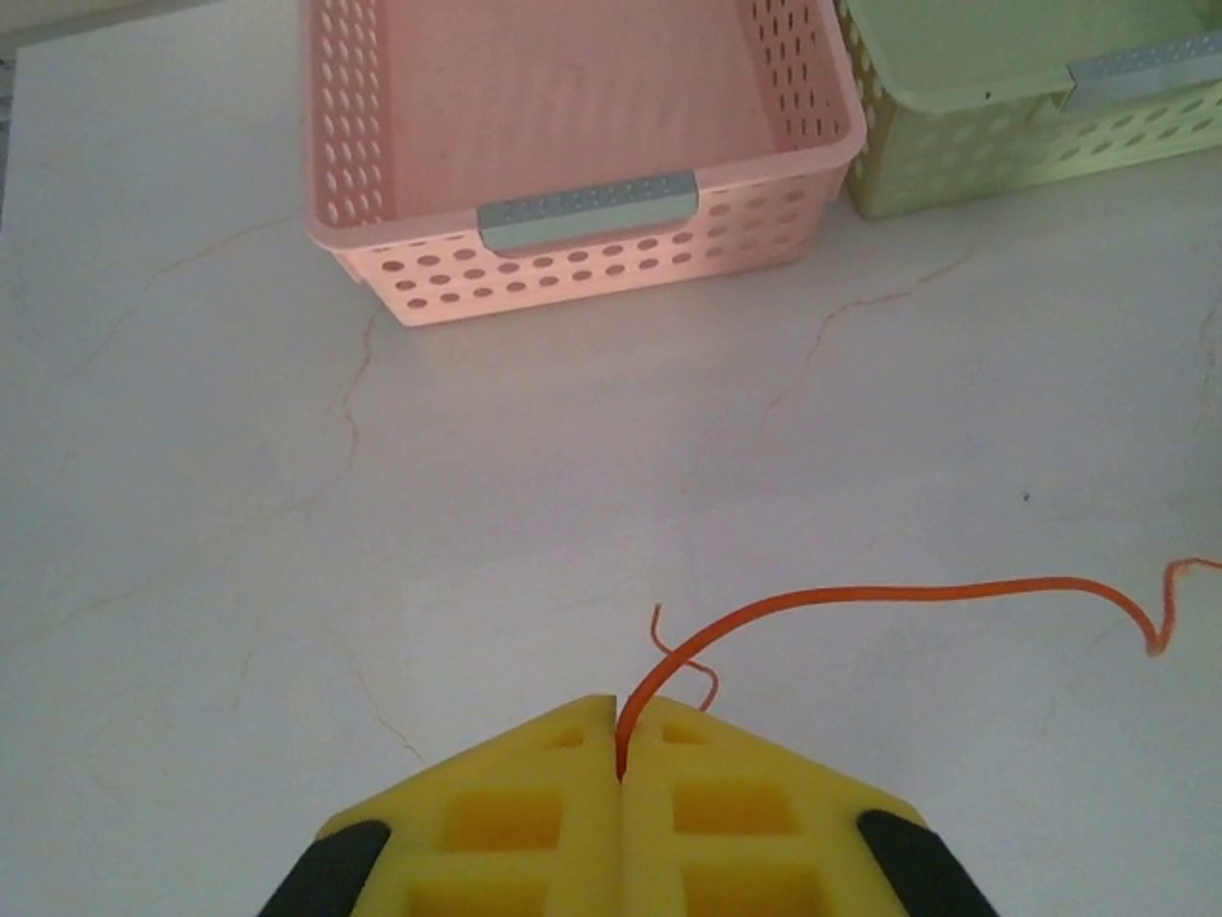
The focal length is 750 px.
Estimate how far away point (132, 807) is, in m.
0.29
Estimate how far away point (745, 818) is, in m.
0.07
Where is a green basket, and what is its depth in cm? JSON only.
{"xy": [990, 96], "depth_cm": 27.0}
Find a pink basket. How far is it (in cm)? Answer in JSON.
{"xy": [516, 153], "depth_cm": 37.6}
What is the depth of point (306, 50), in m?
0.30
